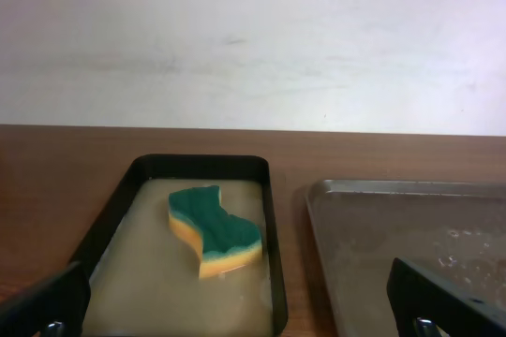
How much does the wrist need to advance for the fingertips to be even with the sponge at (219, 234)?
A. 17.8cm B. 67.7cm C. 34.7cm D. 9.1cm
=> A
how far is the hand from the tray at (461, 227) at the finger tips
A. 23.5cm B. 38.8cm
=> B
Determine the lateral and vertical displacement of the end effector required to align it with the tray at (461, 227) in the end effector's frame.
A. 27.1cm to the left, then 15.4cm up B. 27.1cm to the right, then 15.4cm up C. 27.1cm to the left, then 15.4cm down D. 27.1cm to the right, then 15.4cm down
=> D
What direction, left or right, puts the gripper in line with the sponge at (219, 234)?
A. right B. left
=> B
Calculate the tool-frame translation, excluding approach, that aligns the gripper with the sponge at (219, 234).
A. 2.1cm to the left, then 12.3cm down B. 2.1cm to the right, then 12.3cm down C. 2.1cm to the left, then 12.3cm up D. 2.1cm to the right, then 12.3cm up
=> A
